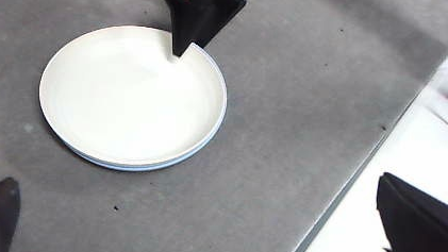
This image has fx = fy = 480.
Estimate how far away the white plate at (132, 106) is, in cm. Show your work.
Physical span ≈ 20.7 cm
Edge pixels: (39, 98), (226, 98)
Span in the image = 226 − 39 = 187 px
Depth = focal length × physical span / span in the image = 480 × 20.7 / 187 = 53.1 cm
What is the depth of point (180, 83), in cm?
57.5
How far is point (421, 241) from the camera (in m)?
0.100
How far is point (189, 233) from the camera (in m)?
0.470
